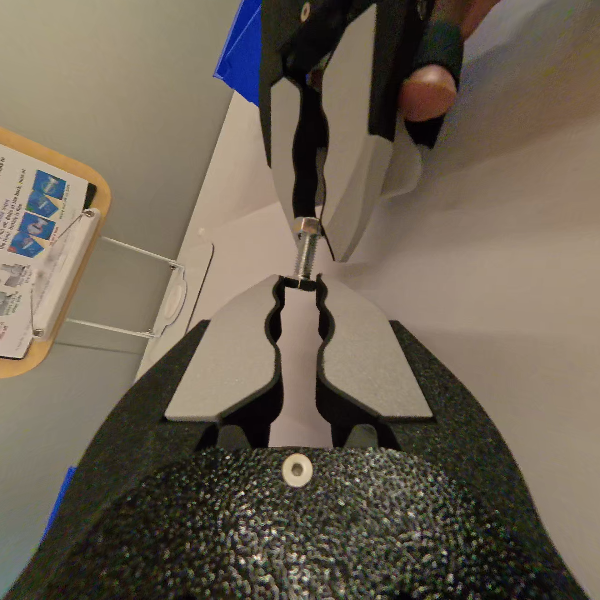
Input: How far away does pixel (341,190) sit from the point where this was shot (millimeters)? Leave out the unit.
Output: 109
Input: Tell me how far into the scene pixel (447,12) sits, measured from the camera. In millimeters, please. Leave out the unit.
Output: 99
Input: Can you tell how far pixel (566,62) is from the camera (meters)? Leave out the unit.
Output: 0.134
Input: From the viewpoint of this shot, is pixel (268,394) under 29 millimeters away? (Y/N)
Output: N
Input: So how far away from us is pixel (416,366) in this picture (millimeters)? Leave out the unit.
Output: 78
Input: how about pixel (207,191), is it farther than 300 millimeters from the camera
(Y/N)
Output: Y
